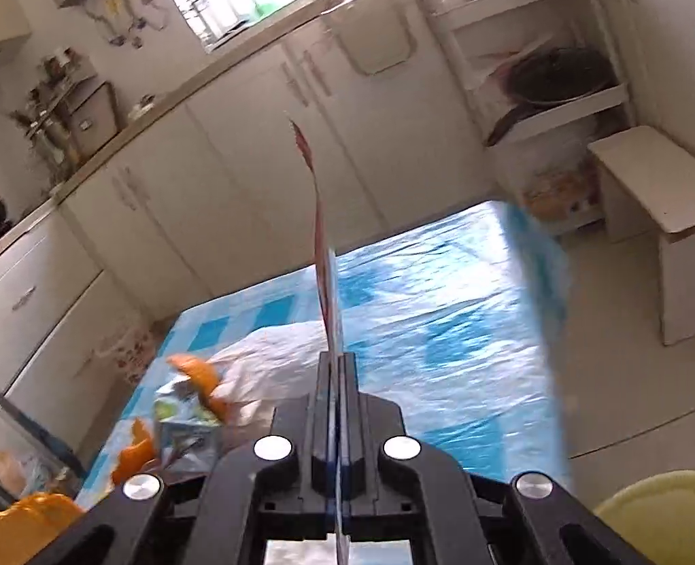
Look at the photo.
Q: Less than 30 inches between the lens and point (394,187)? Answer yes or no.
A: No
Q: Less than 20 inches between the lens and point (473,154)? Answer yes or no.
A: No
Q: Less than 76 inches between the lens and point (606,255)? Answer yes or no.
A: Yes
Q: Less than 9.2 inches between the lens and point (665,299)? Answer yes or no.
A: No
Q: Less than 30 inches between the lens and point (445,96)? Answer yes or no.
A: No
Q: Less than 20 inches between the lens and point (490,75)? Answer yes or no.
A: No
